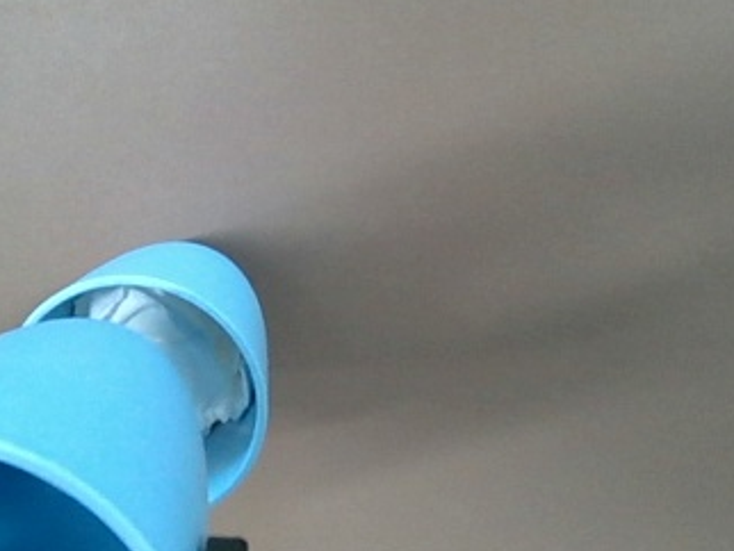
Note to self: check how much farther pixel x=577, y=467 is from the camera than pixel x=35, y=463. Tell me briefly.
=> My estimate is 0.251 m.
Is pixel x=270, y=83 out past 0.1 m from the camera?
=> Yes.
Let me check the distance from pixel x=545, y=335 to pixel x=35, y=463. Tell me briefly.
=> They're about 0.266 m apart.
